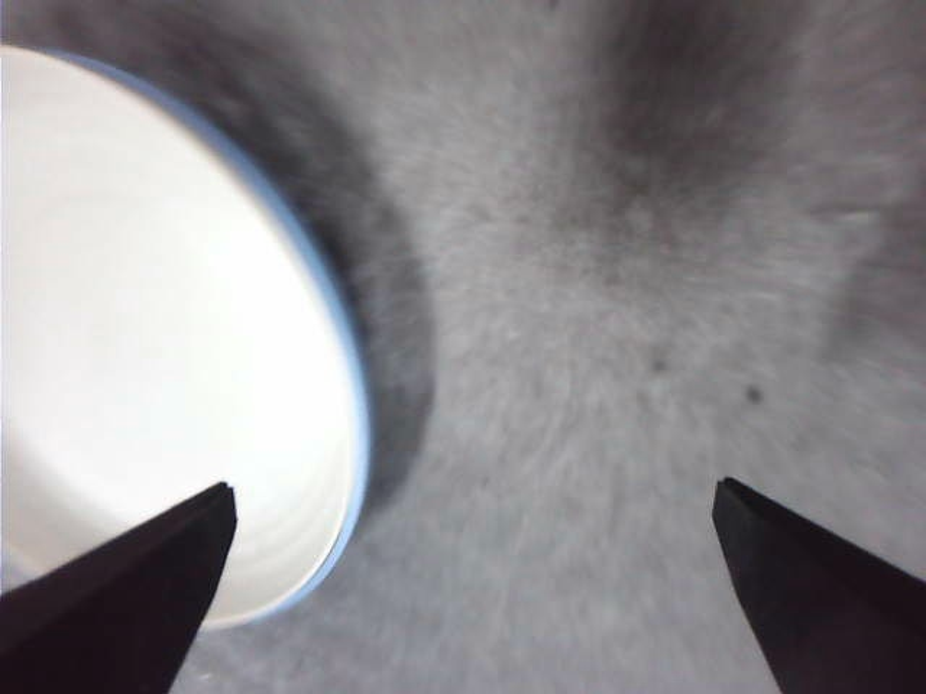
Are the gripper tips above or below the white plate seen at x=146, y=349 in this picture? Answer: below
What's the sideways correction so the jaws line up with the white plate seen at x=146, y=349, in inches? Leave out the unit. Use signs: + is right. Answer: -4.7
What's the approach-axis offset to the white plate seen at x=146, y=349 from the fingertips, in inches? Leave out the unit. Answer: 4.5
